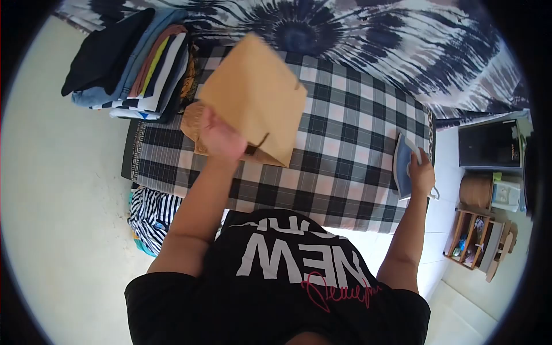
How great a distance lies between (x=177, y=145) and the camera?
47.1cm

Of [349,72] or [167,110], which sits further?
[349,72]

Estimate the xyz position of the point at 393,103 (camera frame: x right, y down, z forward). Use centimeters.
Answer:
(43.2, -25.2, 45.9)

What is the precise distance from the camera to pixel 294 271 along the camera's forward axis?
210 mm

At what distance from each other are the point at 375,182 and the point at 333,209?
0.526 feet

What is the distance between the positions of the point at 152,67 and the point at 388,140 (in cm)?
68.3

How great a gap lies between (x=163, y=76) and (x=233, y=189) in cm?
34.8

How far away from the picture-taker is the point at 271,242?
0.264 meters

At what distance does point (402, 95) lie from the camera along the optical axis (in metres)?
0.456

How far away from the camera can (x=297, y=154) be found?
0.462 meters

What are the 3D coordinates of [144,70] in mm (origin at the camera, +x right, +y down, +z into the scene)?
(-262, -226, 254)

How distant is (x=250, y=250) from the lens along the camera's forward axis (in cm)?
23.8

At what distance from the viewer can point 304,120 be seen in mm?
465

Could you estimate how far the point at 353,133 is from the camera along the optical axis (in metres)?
0.465

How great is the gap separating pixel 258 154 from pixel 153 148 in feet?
1.132

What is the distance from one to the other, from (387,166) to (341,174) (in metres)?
0.171

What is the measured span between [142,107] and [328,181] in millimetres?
521

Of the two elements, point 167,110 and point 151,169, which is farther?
point 151,169

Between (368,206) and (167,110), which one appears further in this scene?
(368,206)

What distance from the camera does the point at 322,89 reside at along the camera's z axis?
46.0 centimetres

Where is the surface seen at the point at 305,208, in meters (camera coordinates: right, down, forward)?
(0.101, 0.087, 0.470)
